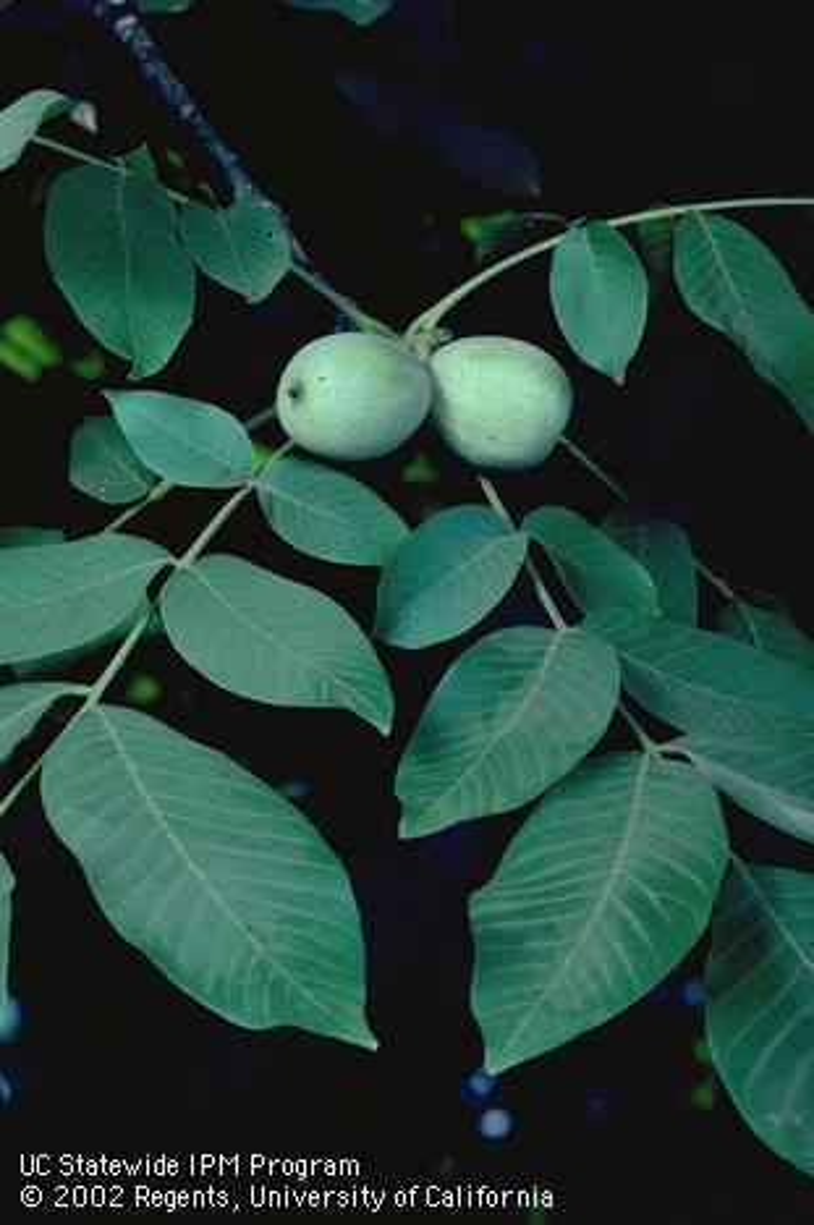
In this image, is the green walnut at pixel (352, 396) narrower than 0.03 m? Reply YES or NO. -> NO.
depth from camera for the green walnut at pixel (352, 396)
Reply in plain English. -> About 0.626 m.
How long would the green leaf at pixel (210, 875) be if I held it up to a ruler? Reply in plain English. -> About 0.111 m, I think.
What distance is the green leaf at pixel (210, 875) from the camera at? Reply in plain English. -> It's roughly 0.475 m from the lens.
